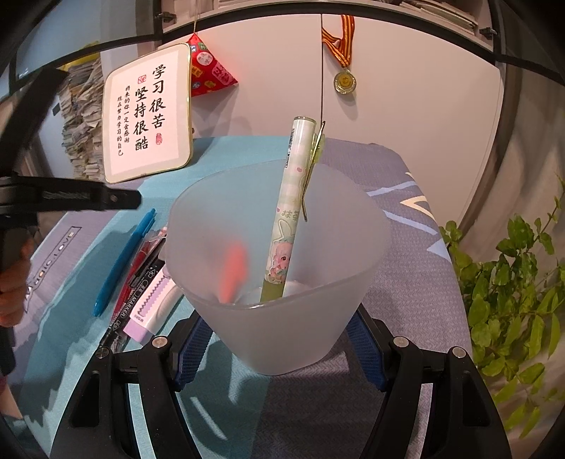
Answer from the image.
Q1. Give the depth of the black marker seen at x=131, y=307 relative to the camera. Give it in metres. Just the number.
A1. 0.126

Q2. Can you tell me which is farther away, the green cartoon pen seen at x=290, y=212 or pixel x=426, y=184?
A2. pixel x=426, y=184

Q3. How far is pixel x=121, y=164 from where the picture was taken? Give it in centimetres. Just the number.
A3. 29.2

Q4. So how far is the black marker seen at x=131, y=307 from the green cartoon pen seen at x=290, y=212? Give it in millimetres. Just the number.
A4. 135

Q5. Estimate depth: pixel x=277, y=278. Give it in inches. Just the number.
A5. 3.6

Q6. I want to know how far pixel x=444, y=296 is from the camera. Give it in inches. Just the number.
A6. 5.4

